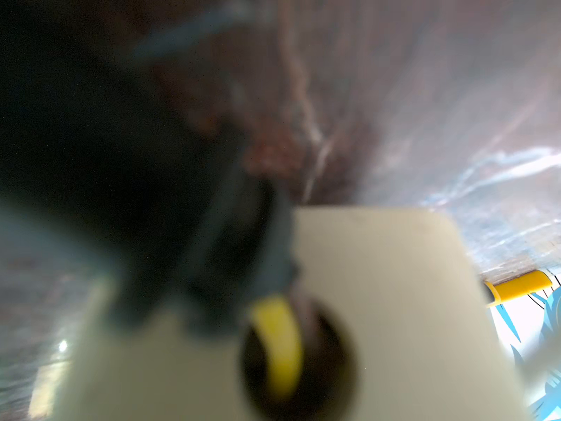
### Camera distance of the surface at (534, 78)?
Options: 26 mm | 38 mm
26 mm

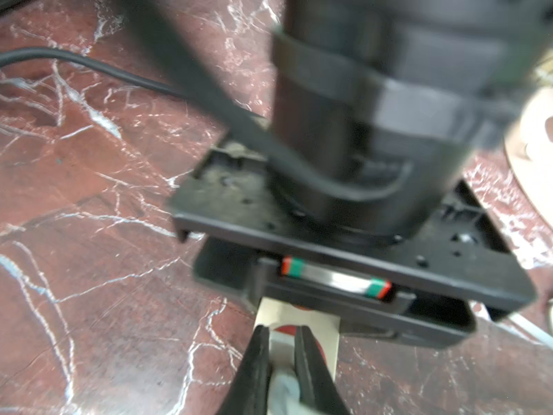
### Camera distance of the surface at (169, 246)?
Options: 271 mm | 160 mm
160 mm

